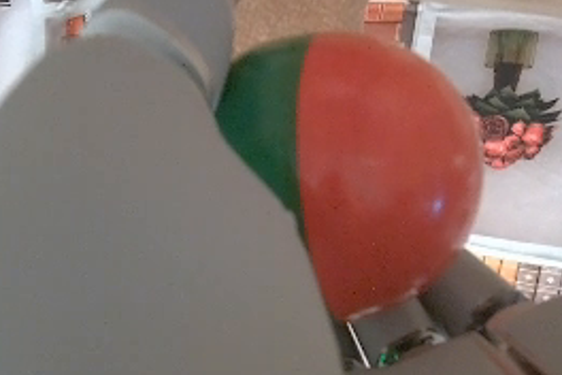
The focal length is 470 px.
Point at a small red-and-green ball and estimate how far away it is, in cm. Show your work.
Location: (365, 158)
Endpoints: (297, 37), (437, 273)
Apparent span = √((437 - 297)² + (273 - 37)²) = 274 px
True span ≈ 5.3 cm
Depth = focal length × true span / apparent span = 470 × 5.3 / 274 = 9.1 cm
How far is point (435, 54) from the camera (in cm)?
45.4
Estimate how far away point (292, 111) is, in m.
0.089
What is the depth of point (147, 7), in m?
0.077
